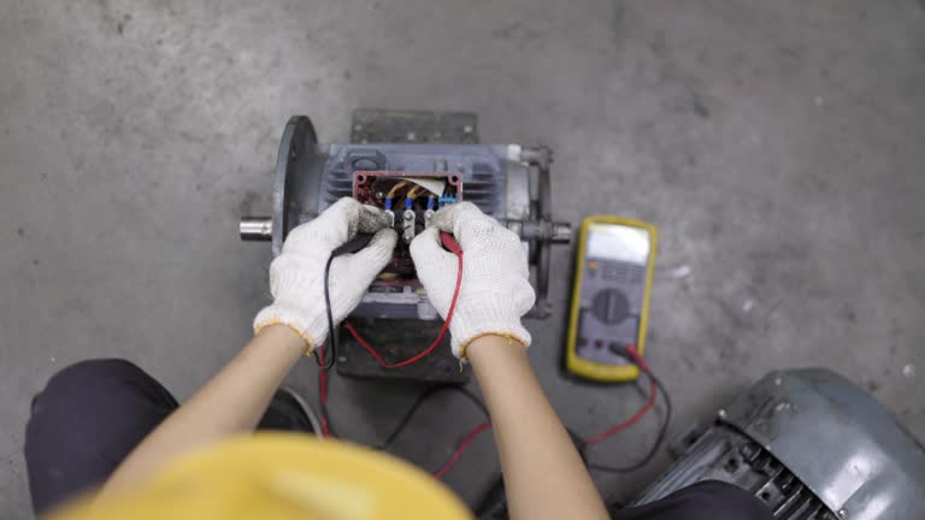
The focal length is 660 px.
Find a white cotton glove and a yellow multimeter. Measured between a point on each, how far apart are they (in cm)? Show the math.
White cotton glove: pixel (481, 276), depth ≈ 54.4 cm
Yellow multimeter: pixel (610, 297), depth ≈ 83.1 cm
Gap across the image ≈ 17.4 cm
Depth gap = 83.1 - 54.4 = 28.7 cm
Total distance = √(gap across the image² + depth gap²) = √(17.4² + 28.7²) = 33.6 cm
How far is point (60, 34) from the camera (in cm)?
91.2
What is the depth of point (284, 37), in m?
0.924
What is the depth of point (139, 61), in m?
0.910
